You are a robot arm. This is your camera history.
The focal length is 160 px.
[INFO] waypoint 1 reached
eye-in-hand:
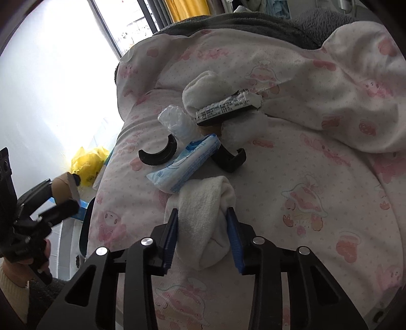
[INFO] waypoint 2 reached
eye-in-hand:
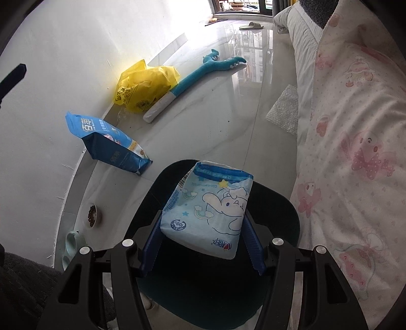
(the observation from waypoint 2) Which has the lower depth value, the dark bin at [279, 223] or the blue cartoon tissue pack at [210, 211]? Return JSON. {"estimate": "blue cartoon tissue pack"}
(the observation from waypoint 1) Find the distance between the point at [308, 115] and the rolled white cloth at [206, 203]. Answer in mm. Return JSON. {"estimate_mm": 188}
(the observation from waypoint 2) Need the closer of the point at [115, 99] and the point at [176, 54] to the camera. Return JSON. {"estimate": "point at [115, 99]"}
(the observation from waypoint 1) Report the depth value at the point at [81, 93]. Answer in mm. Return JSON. {"estimate_mm": 980}
